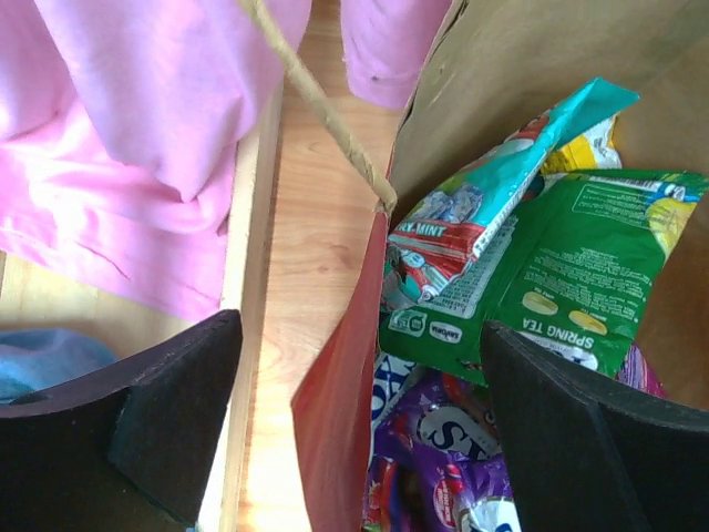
In the camera image, which way does the gripper travel when it goes straight from the green packet at (569, 266) over to the purple packet at (444, 415): right or left?
Left.
If a tracker's offset is estimated x minus true x (rightward positive), and it put the estimate on the green packet at (569, 266) when the truth was the purple packet at (444, 415), is the offset positive or negative?
Positive.
Does the paper bag at (505, 58) appear somewhere other than left of the photo's centre?
Yes.
